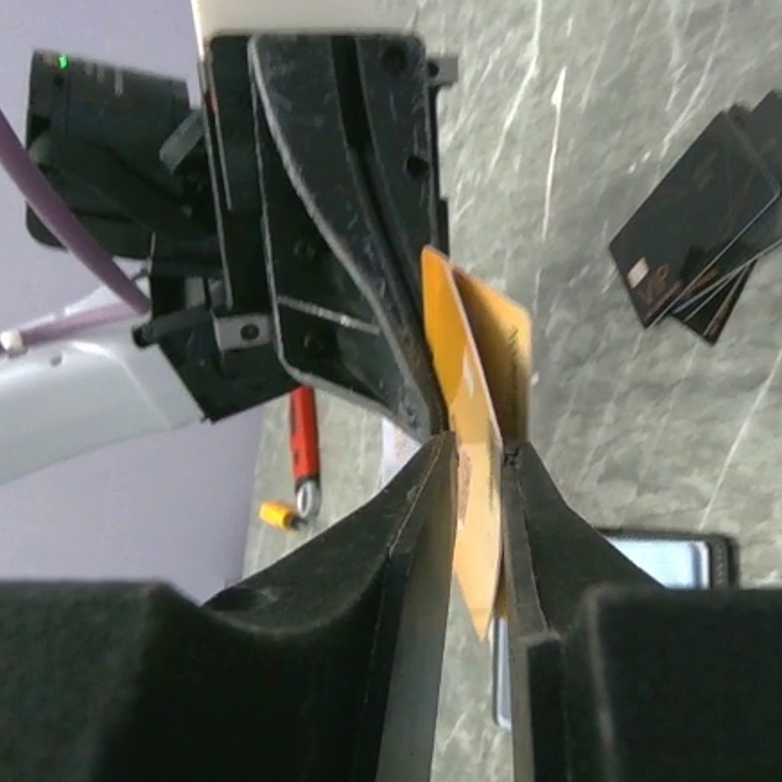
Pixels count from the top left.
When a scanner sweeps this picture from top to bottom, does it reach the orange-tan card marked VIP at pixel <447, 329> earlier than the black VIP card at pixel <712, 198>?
No.
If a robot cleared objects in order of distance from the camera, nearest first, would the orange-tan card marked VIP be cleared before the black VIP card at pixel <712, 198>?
Yes.
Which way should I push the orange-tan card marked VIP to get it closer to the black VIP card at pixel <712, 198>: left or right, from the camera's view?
Right.
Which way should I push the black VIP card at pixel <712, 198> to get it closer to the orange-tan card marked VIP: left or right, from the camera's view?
Left.
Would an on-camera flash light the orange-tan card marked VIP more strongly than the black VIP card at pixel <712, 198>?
Yes.
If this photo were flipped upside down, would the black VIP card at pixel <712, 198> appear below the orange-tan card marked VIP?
Yes.
